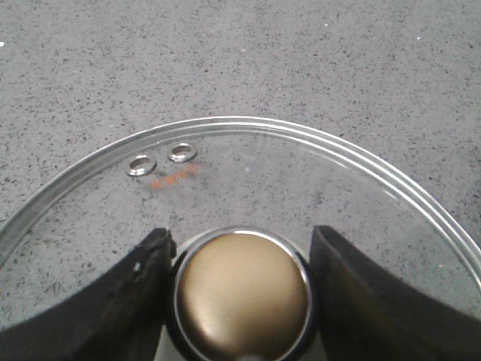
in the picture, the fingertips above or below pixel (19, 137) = below
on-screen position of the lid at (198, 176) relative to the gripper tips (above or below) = above
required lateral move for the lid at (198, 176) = left
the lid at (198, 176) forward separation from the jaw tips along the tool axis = 4 in
